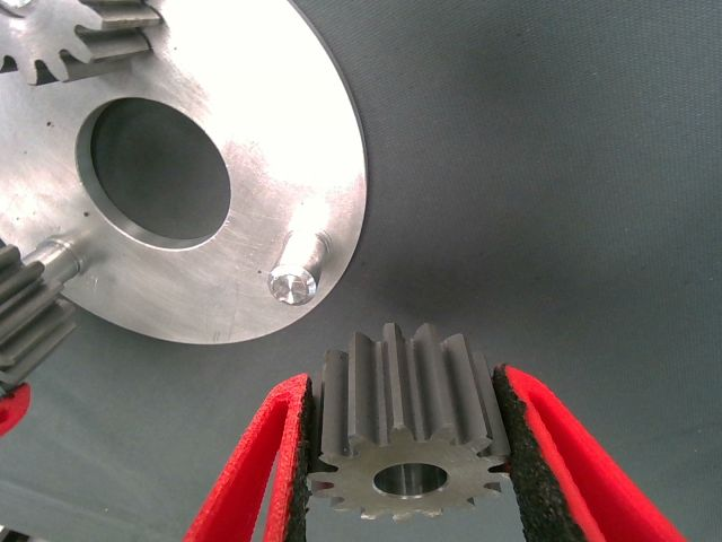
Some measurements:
1. How distant is the disc located at (271, 158) from the bare pin located at (296, 278)?
about 1.4 in
2. For the log: distance between the carrier pin located at (59, 255) and pixel (581, 182)?
about 6.6 in
3. How far does the camera sit from the bare pin located at (296, 278)?
about 4.7 in
4. I want to know how far pixel (106, 498) is from pixel (300, 316).
about 7.6 in
5. depth of the carrier pin located at (59, 255)
about 5.6 in
6. What's the distance from my viewpoint to the disc located at (271, 158)?
about 5.0 in
7. How far off is pixel (494, 158) from pixel (557, 186)?
about 0.8 in
